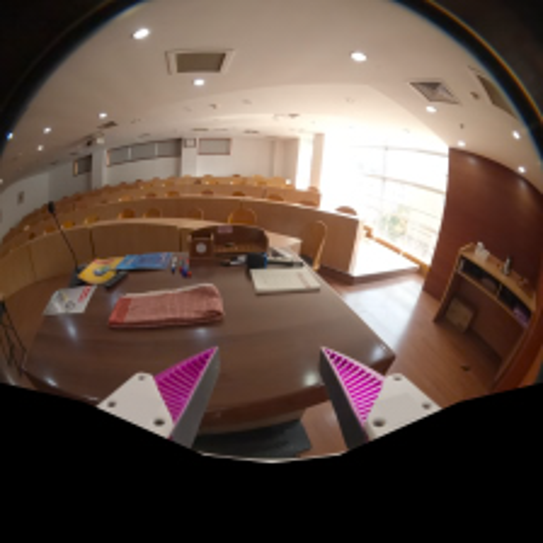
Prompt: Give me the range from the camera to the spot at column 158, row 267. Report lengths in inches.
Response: About 34.4 inches

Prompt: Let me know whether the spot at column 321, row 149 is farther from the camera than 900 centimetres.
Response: No

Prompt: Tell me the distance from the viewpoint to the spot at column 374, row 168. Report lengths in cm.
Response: About 441.4 centimetres

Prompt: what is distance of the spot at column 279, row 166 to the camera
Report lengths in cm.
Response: About 722.5 centimetres

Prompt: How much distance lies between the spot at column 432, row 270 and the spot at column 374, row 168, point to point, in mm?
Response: About 3113 millimetres

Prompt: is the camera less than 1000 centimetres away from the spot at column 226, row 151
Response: Yes

